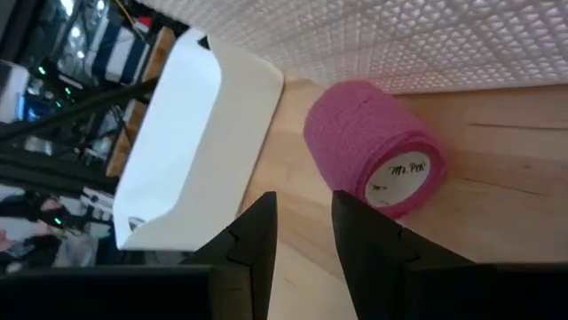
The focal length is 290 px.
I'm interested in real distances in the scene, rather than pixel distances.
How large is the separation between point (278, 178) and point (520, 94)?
15.6cm

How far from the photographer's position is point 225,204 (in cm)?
24.7

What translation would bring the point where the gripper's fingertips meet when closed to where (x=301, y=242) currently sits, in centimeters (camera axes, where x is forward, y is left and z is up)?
(7.8, -0.1, -3.5)

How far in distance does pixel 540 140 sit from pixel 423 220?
0.168ft

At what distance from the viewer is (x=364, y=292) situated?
0.079 m

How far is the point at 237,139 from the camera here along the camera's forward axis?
245mm

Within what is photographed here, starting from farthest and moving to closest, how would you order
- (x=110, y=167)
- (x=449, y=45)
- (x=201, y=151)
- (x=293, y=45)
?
(x=110, y=167), (x=201, y=151), (x=293, y=45), (x=449, y=45)

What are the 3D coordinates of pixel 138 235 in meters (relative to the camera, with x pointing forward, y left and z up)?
(0.208, 0.104, -0.055)

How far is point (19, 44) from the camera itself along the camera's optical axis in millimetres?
2802

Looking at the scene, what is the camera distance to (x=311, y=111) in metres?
0.142

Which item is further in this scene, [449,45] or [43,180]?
[43,180]

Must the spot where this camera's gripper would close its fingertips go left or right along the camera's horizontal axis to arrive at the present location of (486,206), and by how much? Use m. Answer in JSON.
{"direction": "right", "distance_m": 0.067}

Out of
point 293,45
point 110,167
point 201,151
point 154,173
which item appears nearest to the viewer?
point 293,45

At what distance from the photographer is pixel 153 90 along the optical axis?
43.9 cm

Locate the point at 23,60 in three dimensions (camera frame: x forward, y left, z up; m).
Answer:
(2.841, 2.560, 0.967)

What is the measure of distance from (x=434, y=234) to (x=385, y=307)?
0.225 feet

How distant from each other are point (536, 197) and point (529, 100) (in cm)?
3.6

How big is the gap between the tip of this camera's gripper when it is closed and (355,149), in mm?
29

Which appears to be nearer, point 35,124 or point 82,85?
point 35,124

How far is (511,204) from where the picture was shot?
0.104 m

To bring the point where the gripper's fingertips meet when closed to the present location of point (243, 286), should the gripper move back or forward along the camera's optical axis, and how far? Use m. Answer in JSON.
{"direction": "back", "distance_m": 0.057}

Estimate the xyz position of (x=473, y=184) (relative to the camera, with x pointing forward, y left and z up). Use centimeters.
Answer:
(11.6, -7.6, -1.0)

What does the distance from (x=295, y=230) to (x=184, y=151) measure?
20.0cm

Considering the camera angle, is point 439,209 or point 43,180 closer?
point 439,209

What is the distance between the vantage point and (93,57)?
1393 mm

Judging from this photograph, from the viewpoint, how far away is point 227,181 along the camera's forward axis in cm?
24.5

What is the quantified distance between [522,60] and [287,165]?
0.512ft
